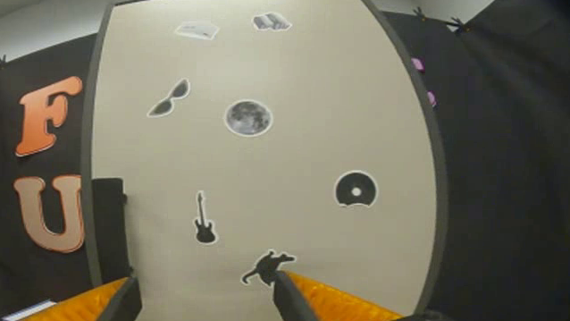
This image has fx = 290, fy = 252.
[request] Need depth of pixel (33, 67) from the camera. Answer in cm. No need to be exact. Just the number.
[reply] 80
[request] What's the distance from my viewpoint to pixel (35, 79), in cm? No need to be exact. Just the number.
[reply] 79
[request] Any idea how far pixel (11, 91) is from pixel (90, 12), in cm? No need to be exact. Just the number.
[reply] 126
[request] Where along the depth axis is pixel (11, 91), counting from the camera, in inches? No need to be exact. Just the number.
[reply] 30
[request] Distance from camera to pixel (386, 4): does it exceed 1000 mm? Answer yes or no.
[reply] Yes
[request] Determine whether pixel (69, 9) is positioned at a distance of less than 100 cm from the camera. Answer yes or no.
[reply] No
